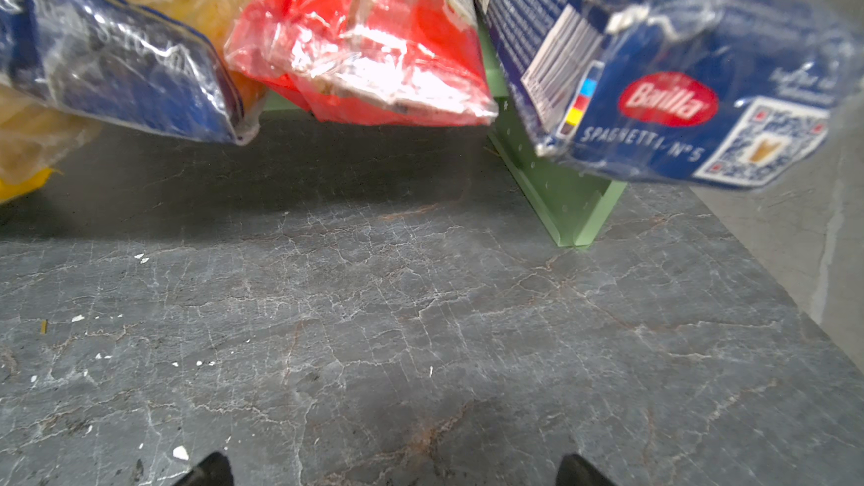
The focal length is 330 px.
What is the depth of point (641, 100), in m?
0.082
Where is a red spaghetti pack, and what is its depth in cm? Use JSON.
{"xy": [365, 49], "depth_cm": 10.0}
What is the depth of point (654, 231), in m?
0.276
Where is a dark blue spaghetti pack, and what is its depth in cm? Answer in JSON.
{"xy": [690, 81], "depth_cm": 7.9}
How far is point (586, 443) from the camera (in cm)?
17.3
